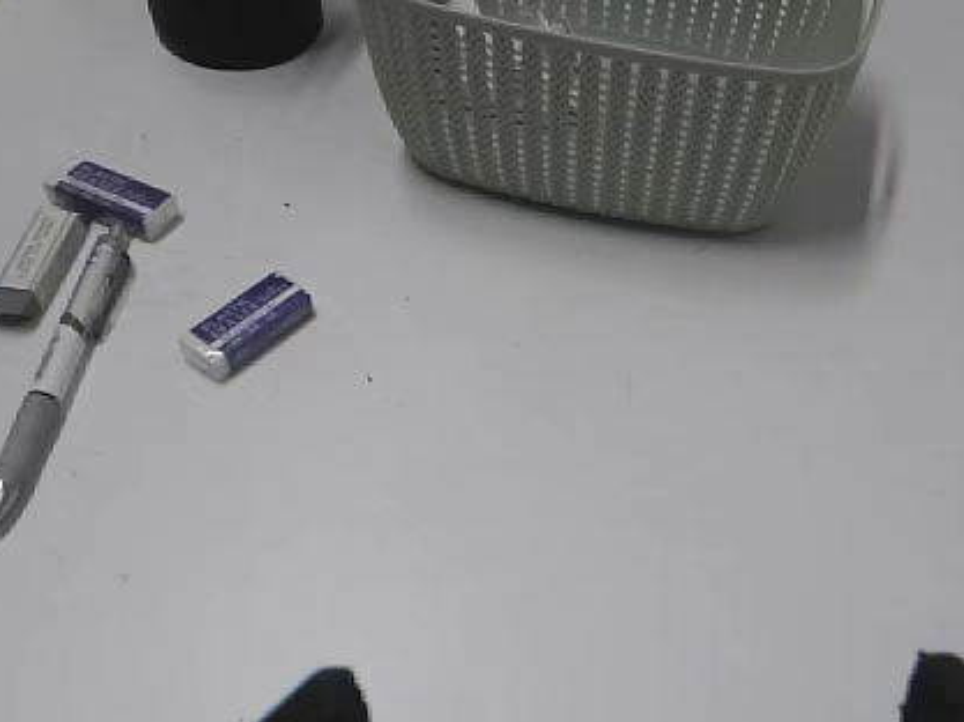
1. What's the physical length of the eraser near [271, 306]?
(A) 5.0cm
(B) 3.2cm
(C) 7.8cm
A
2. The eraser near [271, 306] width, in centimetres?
2.3cm.
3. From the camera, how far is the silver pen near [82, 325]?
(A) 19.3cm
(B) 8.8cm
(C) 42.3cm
C
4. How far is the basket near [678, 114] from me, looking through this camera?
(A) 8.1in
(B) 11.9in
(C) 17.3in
C
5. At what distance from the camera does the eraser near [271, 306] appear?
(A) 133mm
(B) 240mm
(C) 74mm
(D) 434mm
D
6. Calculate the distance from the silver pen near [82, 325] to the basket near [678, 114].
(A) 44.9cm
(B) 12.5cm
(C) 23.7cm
C
